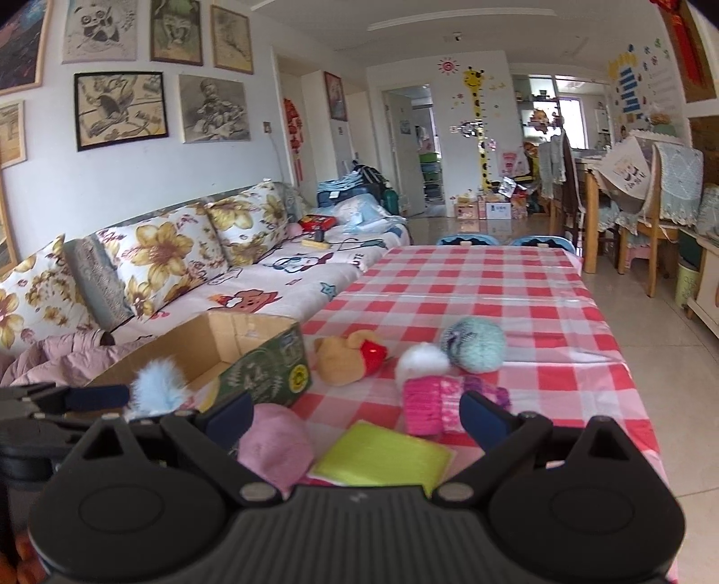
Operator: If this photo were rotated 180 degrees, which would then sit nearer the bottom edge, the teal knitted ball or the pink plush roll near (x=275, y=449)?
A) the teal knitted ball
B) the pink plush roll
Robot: A)
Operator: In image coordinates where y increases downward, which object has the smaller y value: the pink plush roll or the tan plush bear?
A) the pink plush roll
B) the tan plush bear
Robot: B)
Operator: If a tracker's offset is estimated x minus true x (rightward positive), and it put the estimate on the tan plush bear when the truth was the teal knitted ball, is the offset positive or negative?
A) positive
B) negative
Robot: B)
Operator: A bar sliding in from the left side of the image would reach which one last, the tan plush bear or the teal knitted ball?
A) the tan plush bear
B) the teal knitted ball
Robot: B)
